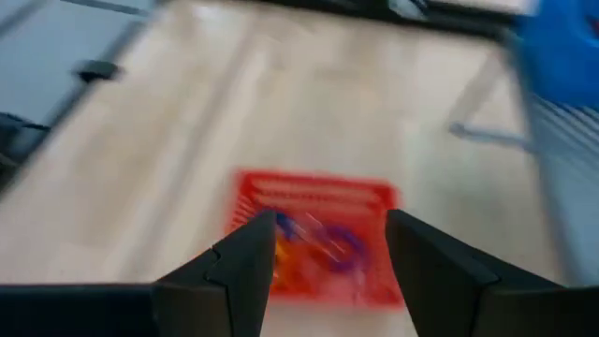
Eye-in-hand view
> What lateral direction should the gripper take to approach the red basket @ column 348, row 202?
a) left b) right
b)
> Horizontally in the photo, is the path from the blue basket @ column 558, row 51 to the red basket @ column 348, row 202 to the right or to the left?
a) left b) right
a)
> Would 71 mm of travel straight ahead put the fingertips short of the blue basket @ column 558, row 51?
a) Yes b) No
a)
